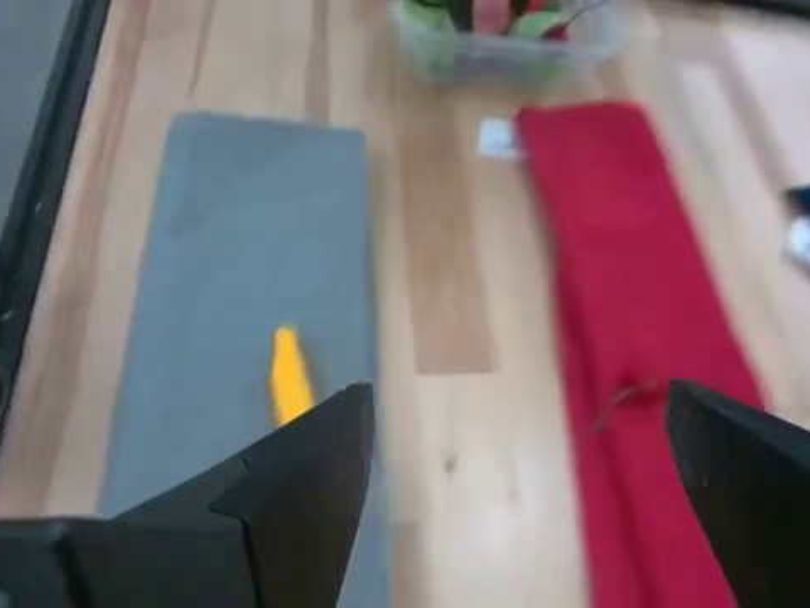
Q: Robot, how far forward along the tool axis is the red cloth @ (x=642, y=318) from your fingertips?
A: About 8.8 in, forward only.
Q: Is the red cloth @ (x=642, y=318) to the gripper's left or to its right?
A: Right, no doubt.
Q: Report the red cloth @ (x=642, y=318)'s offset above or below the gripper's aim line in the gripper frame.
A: Go 2.9 in down.
